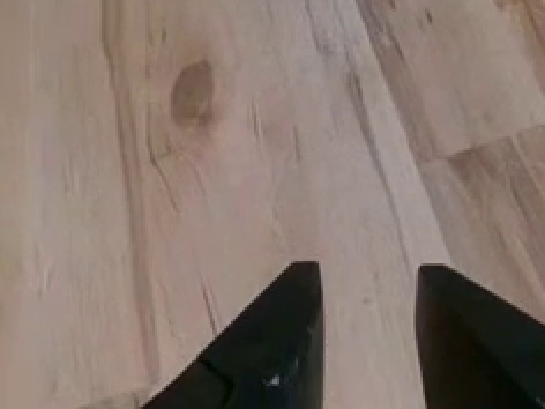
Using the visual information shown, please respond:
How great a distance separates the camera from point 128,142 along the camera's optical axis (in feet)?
0.886

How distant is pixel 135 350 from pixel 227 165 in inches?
2.62

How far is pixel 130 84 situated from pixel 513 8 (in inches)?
5.60

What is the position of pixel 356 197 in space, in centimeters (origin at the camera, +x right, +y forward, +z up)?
(2.6, 23.0, 0.2)

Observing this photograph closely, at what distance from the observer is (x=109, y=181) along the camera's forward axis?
26.3 centimetres

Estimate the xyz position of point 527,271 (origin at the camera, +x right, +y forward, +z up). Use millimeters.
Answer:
(70, 202, -18)

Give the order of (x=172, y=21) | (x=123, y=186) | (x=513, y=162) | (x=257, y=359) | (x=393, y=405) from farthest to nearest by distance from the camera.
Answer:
(x=172, y=21), (x=123, y=186), (x=513, y=162), (x=393, y=405), (x=257, y=359)

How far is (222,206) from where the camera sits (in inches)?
9.59

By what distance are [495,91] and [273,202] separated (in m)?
0.079

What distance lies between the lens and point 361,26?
0.264 meters

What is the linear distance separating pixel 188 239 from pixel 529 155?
0.109m

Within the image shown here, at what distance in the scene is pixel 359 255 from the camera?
8.67 inches

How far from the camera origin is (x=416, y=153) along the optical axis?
0.232 metres

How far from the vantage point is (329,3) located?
27.5cm

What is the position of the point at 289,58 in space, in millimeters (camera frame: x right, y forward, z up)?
(7, 267, 52)

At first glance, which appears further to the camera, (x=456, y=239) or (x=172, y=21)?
(x=172, y=21)

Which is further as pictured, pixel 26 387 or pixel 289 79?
pixel 289 79

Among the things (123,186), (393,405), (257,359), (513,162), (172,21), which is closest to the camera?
(257,359)

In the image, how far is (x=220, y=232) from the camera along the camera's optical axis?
0.239 metres

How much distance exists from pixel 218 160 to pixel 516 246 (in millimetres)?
102

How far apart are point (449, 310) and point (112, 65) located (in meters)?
0.232

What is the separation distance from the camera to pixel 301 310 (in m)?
0.088
